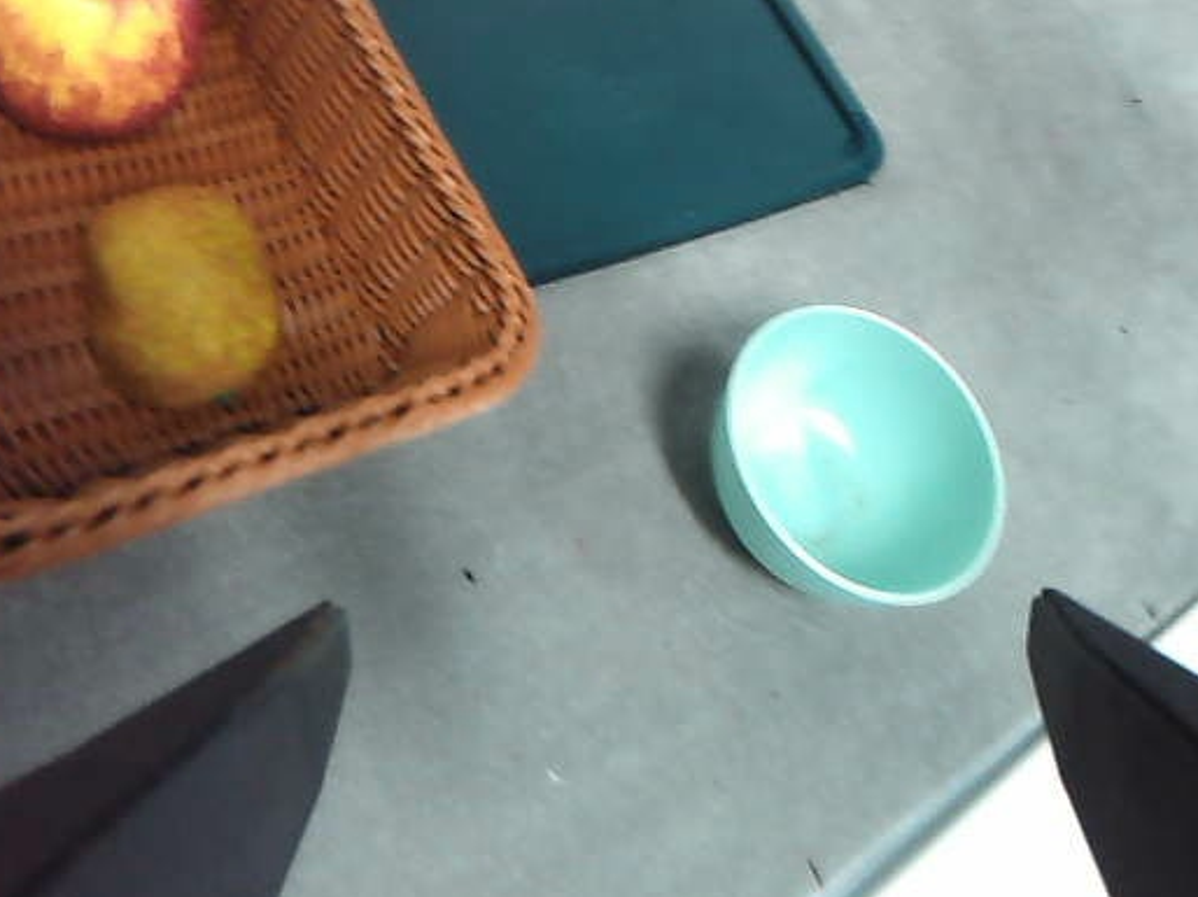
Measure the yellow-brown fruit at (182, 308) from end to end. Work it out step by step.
Actual span: about 6.6 cm
Endpoints: (147, 191), (210, 400)
Apparent span = sqrt((210 - 147)^2 + (400 - 191)^2) = 218 px
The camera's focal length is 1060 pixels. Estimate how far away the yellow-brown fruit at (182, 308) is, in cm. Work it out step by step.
Depth = focal length * actual span / apparent span = 1060 * 6.6 / 218 = 32.1 cm
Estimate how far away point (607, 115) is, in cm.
48.9
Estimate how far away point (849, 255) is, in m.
0.522
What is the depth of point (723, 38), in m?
0.548
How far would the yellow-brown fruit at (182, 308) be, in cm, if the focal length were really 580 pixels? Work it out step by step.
Depth = focal length * actual span / apparent span = 580 * 6.6 / 218 = 17.6 cm
